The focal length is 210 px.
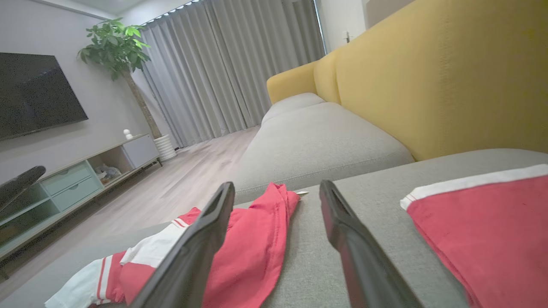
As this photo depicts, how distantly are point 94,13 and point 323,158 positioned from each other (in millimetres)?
4019

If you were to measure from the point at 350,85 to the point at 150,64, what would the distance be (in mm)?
3632

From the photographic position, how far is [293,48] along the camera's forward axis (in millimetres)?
3180

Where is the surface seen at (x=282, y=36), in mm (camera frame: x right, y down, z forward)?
(128, -2018, 3131)

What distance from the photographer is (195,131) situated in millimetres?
3801

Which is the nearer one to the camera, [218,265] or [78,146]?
[218,265]

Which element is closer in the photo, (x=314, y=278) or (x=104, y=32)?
(x=314, y=278)

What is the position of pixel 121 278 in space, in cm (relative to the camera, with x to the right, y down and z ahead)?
(-18.6, 13.2, 25.2)

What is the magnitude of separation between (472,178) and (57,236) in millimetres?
2581

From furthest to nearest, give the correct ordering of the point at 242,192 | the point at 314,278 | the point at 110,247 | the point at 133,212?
the point at 133,212
the point at 242,192
the point at 110,247
the point at 314,278

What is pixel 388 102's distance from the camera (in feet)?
2.202

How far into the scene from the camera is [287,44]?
3.164 metres

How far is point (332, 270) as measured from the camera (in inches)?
8.71

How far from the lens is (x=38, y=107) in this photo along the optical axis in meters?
1.854

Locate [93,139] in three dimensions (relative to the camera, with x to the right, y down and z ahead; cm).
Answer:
(-211.0, -36.7, 240.1)

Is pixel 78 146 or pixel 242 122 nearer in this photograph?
pixel 78 146

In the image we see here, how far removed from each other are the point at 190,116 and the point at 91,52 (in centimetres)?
151.5

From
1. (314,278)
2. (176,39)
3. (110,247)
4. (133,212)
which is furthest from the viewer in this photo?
(176,39)

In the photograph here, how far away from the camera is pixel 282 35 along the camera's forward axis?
10.259ft

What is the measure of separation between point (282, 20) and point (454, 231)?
3651 millimetres

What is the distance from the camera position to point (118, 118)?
2824 millimetres

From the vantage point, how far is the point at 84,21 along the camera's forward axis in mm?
2627

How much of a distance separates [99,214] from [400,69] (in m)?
2.429
